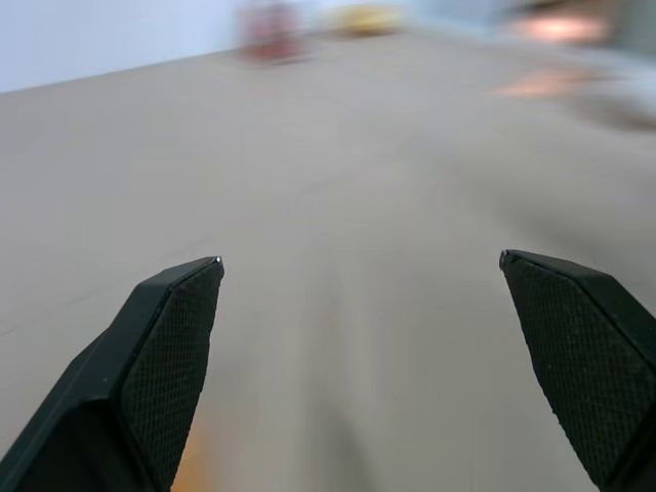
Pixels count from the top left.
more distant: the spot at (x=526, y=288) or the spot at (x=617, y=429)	The spot at (x=526, y=288)
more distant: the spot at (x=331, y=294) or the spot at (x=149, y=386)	The spot at (x=331, y=294)
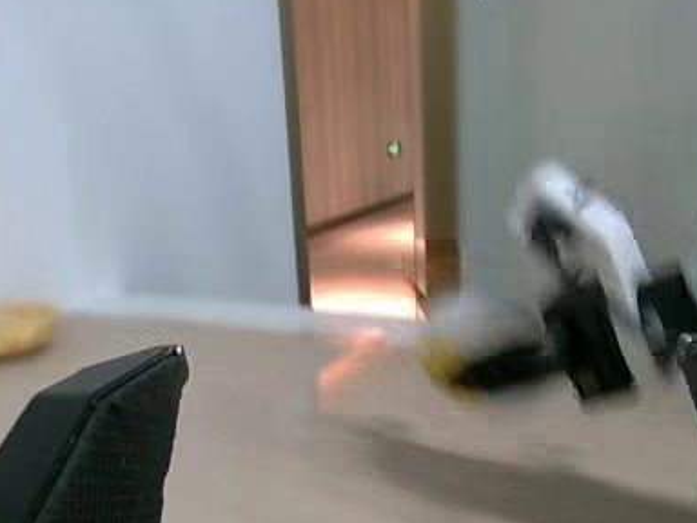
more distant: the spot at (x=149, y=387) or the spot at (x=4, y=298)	The spot at (x=4, y=298)
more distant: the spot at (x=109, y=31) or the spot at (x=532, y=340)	The spot at (x=109, y=31)
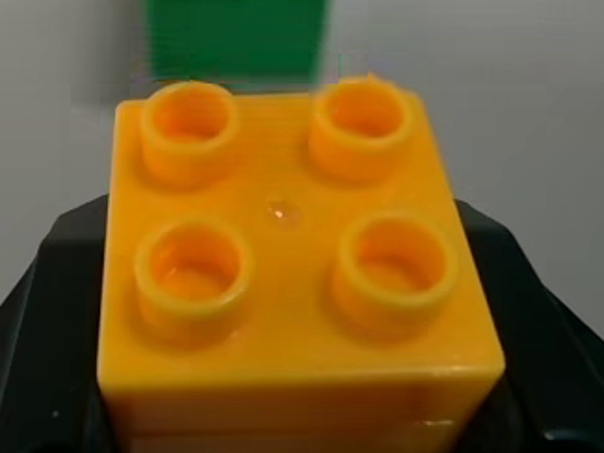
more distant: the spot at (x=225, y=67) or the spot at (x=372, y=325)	The spot at (x=225, y=67)
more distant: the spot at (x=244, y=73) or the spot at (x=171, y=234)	The spot at (x=244, y=73)
